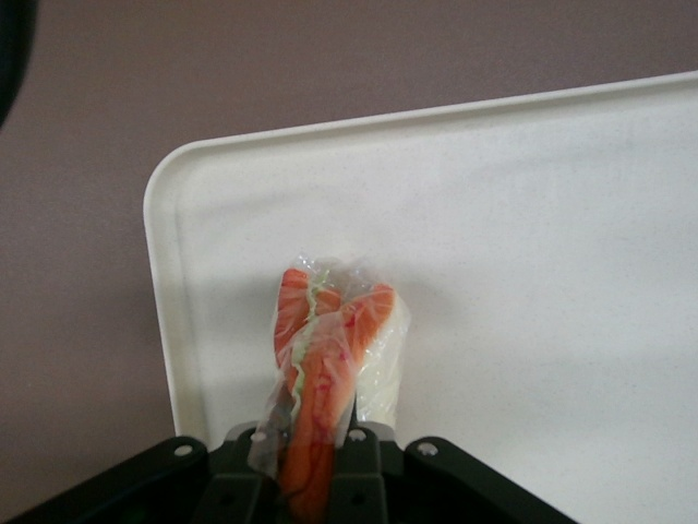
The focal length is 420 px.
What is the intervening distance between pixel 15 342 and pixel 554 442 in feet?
0.977

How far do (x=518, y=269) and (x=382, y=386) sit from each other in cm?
8.9

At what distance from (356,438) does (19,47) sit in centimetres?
26.5

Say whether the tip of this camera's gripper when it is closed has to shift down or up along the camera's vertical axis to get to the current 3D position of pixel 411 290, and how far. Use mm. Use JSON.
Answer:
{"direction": "up", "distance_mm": 41}

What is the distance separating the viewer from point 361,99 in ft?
0.673

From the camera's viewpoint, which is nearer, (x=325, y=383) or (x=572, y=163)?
(x=325, y=383)

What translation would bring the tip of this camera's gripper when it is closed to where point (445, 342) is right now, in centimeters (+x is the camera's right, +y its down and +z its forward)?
(5.8, -1.6, 4.5)

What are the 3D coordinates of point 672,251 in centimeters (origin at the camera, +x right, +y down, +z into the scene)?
(14.7, -0.7, 19.3)

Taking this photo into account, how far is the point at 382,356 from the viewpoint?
0.541ft

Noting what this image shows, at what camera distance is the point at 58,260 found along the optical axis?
9.19 inches

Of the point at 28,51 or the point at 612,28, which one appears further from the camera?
the point at 28,51

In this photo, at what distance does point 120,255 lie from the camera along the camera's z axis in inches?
9.00

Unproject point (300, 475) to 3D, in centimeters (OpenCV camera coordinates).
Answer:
(-1.3, 5.2, 10.6)

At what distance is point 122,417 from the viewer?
0.237 meters

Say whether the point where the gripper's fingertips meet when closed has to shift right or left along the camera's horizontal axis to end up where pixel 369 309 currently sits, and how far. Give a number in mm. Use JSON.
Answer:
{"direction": "right", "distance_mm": 19}

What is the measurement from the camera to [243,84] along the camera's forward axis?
21.2cm

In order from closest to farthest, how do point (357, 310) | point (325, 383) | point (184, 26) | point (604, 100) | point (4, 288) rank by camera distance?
point (325, 383) → point (357, 310) → point (604, 100) → point (184, 26) → point (4, 288)

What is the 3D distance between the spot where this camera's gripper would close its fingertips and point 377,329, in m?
0.036

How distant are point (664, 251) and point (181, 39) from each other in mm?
255

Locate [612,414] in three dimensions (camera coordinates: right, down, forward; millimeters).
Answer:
(125, 70, 202)

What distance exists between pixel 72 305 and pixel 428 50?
0.231 metres

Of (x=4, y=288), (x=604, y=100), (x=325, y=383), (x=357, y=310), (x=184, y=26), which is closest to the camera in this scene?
(x=325, y=383)

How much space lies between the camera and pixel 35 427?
0.804 feet

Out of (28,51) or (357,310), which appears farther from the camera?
(28,51)

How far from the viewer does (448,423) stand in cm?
21.2

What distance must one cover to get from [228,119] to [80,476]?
22.1 cm

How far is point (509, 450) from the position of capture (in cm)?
20.9
